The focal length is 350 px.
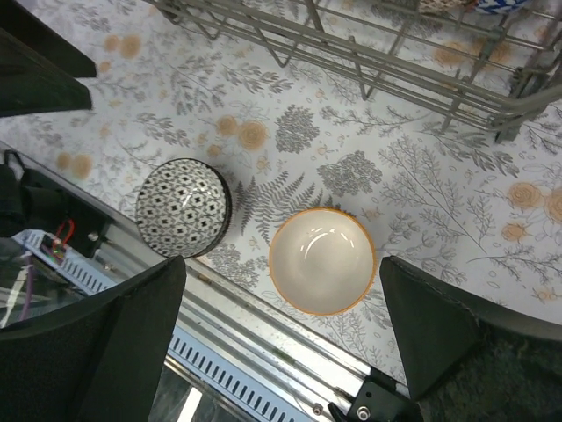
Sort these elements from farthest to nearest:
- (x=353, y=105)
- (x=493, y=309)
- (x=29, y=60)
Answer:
(x=353, y=105) → (x=29, y=60) → (x=493, y=309)

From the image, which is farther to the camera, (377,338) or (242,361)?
(242,361)

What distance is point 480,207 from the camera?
36.3 cm

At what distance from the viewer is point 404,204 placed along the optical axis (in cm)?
38.6

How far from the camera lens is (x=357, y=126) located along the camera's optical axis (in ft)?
1.34

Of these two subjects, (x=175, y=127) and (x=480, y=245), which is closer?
(x=480, y=245)

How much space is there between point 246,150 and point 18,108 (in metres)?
0.28

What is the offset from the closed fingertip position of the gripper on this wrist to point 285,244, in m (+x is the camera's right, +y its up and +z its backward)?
(0.002, -0.015, -0.237)

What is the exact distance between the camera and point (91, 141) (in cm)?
53.5

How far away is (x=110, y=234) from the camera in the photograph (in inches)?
20.02

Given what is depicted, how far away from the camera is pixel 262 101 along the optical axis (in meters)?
0.45

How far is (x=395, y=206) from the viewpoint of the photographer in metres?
0.39

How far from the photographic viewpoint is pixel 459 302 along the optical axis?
8.8 cm

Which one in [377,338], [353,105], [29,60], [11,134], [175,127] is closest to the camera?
[29,60]

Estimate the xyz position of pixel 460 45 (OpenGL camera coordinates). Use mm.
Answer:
(198, 190, -381)

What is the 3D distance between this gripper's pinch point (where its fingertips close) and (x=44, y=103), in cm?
16.8

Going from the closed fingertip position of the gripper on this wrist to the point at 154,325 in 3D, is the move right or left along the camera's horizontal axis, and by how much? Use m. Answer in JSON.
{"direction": "left", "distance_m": 0.042}

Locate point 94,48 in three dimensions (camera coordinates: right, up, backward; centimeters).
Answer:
(-30.7, 26.9, -55.0)

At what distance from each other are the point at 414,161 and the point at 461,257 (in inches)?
4.55

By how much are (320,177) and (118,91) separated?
349mm

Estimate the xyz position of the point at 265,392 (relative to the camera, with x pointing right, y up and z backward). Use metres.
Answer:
(-0.023, -0.216, -0.417)

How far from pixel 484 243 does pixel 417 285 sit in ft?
1.00

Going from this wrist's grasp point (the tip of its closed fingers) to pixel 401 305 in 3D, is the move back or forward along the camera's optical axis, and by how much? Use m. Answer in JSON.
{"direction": "back", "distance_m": 0.028}

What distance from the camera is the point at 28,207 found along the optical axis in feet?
1.51

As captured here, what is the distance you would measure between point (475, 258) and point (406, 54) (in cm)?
24.3

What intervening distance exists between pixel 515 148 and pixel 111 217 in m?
0.53

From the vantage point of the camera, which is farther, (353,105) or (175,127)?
(175,127)
